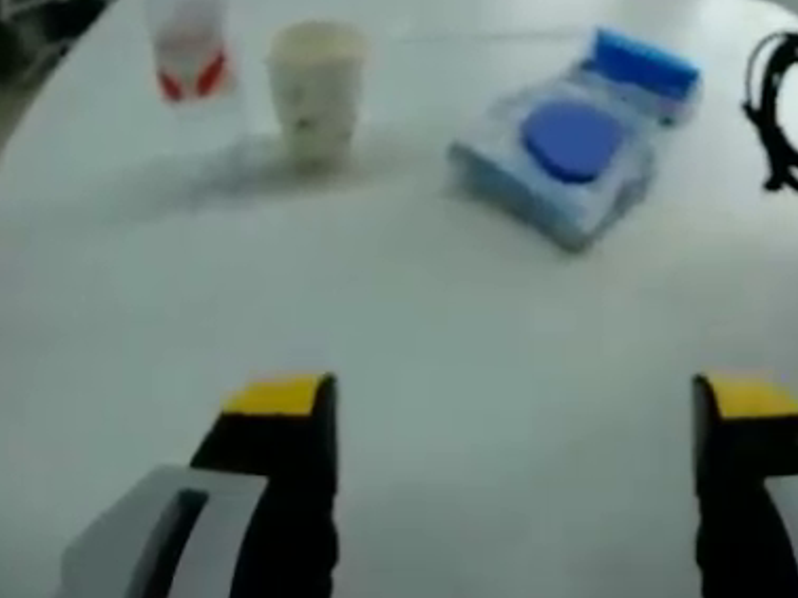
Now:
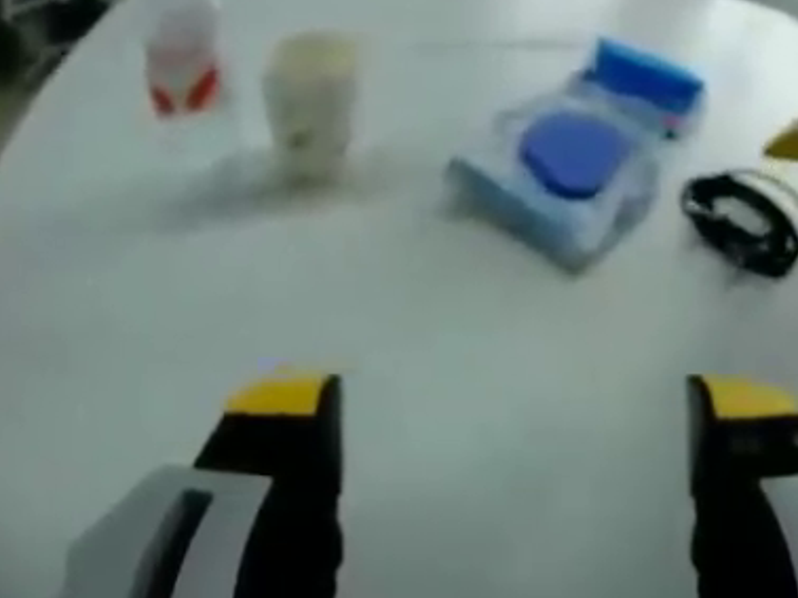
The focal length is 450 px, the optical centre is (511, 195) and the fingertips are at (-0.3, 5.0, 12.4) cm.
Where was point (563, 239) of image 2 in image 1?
[564, 222]
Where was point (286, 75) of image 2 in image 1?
[291, 61]
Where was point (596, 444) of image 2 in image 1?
[597, 428]
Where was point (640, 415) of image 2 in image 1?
[640, 404]
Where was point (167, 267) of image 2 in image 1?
[175, 252]
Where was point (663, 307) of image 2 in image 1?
[662, 289]
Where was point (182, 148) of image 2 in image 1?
[191, 133]
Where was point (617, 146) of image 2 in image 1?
[614, 132]
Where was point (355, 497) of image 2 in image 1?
[351, 492]
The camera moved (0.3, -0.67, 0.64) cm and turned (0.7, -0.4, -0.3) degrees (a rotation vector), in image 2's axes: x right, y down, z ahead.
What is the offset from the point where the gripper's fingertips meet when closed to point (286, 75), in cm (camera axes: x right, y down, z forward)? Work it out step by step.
Same point in image 1: (291, 61)
Lens distortion: too large to triangulate
Estimated depth ≈ 22.0 cm
Right of the camera ≈ -12.5 cm
Down from the camera ≈ -6.6 cm
From the fingertips = (right, down, depth) − fingertips = (-12.5, -6.6, 22.0) − (-0.3, 5.0, 12.4) = (-12.2, -11.6, 9.6) cm
If I closed now, would that point be between the fingertips? no
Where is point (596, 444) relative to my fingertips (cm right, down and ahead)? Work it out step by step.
Same point in image 1: (597, 428)
Lens distortion: too large to triangulate
Estimated depth ≈ 17.3 cm
Right of the camera ≈ 3.7 cm
Down from the camera ≈ 10.9 cm
From the fingertips = (right, down, depth) − fingertips = (3.7, 10.9, 17.3) − (-0.3, 5.0, 12.4) = (4.0, 5.9, 4.9) cm
If I closed now, would that point be between the fingertips? no
